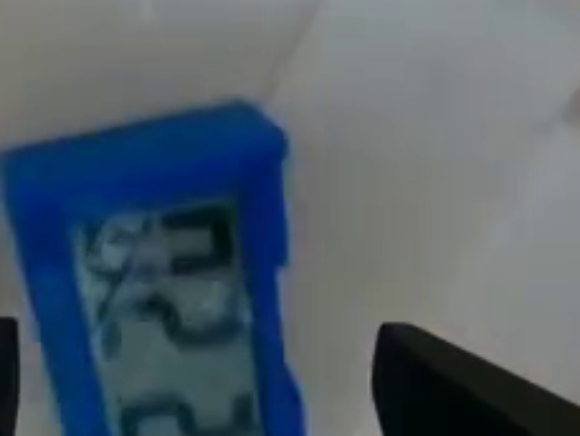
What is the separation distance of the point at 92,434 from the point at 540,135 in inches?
2.96

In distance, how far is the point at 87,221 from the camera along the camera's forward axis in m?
0.09

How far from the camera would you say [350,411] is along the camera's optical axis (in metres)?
0.13

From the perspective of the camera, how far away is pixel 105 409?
0.10 m

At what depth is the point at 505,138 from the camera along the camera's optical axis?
12.4 cm

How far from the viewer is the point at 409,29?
0.11m

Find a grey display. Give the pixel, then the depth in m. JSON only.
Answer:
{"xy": [160, 335], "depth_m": 0.102}

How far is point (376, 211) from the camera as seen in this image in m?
0.12

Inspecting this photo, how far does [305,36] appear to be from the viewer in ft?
0.35

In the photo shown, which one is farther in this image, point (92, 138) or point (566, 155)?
point (566, 155)

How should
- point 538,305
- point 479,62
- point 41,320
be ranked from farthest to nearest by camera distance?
point 538,305 → point 479,62 → point 41,320

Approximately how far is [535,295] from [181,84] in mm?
68

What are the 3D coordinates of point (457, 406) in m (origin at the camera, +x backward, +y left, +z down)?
(-0.089, -0.016, 0.019)

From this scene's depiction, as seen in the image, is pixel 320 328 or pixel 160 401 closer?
pixel 160 401

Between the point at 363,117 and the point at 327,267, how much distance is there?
0.02m

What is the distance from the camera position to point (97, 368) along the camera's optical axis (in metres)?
0.10

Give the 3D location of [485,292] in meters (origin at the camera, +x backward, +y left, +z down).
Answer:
(-0.134, -0.029, 0.011)

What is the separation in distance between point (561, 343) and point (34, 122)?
0.304ft
